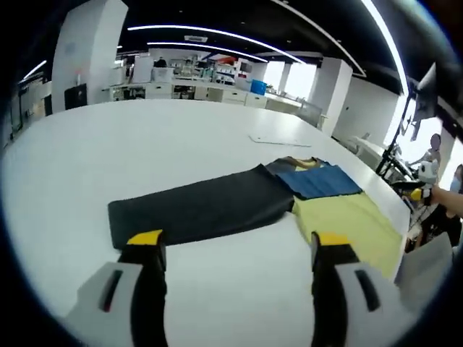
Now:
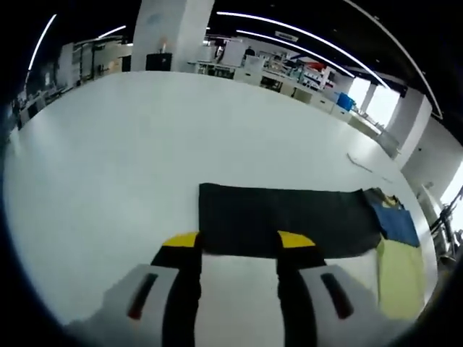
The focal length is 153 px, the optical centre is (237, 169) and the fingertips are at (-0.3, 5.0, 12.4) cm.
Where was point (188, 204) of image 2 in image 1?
[103, 222]
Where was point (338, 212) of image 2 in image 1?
[234, 191]
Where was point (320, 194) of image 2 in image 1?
[215, 181]
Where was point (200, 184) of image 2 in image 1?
[108, 204]
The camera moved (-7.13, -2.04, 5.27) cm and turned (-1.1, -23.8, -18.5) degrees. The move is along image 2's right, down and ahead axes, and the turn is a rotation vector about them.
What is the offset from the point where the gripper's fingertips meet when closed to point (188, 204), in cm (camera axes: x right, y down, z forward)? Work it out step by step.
Match in image 1: (103, 222)
Lens distortion: noticeable, but triangulation still works here
Without the rotation = (103, 222) rotated by (1.1, 23.8, 18.5) degrees = (182, 181)
Disparity in y = 181 - 204 = -23 px
Pixels from centre = 181 - 169 = 12 px
Depth = (focal length * move down - pixels from centre * move ahead) / disparity = (153 * (-2.04) - 12 * 5.27) / (-23) = (-312.12 - 63.24) / (-23) = -375.36 / (-23) = 16.3 cm
Right of the camera: about -5.5 cm
Down from the camera: about 3.9 cm
Offset = (right, down, depth) - fingertips = (-5.5, 3.9, 16.3) - (-0.3, 5.0, 12.4) = (-5.2, -1.1, 3.9) cm
Would the fingertips close on that exact spot? no
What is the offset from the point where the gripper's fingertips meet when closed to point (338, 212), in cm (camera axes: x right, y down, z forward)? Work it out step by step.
Match in image 1: (234, 191)
Lens distortion: too large to triangulate
Depth: about 20.1 cm
Right of the camera: about 16.3 cm
Down from the camera: about 6.8 cm
Offset = (right, down, depth) - fingertips = (16.3, 6.8, 20.1) - (-0.3, 5.0, 12.4) = (16.6, 1.8, 7.7) cm
Would the fingertips close on that exact spot? no
